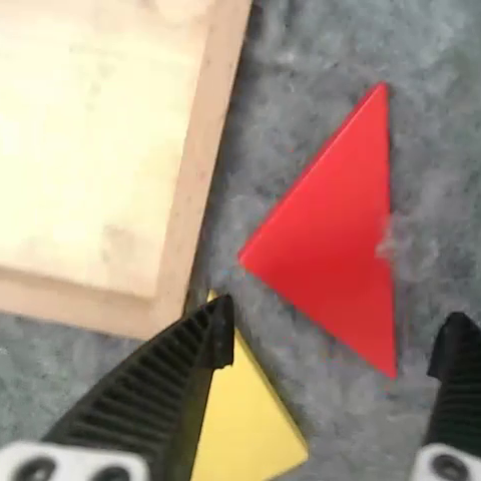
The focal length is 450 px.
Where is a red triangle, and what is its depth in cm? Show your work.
Location: (338, 241)
Opposite edges: (254, 234), (387, 230)
Size in pixels = sqrt((387 - 254)^2 + (234 - 230)^2) = 133 px
Actual size ≈ 4.4 cm
Depth = focal length * actual size / size in pixels = 450 * 4.4 / 133 = 14.9 cm
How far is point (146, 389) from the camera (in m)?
0.091
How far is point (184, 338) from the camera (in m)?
0.109
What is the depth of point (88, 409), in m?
0.085
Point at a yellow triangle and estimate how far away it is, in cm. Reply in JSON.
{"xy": [236, 422], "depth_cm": 16.2}
